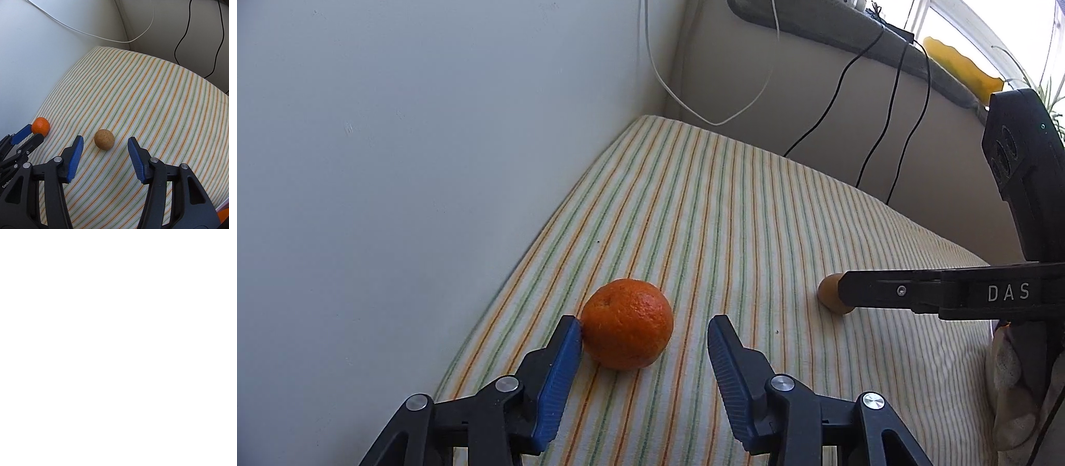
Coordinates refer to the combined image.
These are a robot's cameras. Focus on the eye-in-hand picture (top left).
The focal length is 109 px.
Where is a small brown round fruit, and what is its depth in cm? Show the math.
Pixel: (104, 139)
Opposite edges: (95, 132), (112, 146)
Size in the image = √((112 - 95)² + (146 - 132)²) = 22 px
Real size ≈ 2.4 cm
Distance from the camera = focal length · real size / size in the image = 109 · 2.4 / 22 = 11.9 cm
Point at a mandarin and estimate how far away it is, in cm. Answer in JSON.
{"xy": [40, 127], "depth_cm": 15.7}
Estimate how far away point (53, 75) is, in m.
0.219
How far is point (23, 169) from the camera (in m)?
0.051
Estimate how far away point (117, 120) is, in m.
0.136
